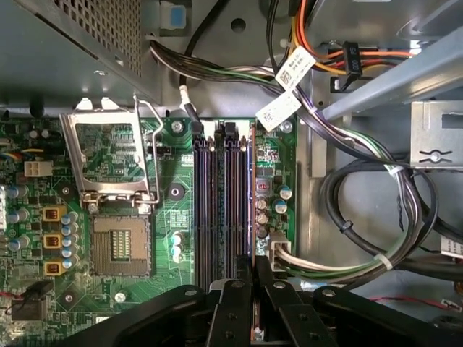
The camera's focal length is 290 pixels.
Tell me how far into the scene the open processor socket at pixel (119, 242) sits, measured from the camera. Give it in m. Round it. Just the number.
0.19
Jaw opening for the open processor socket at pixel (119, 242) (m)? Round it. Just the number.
0.04
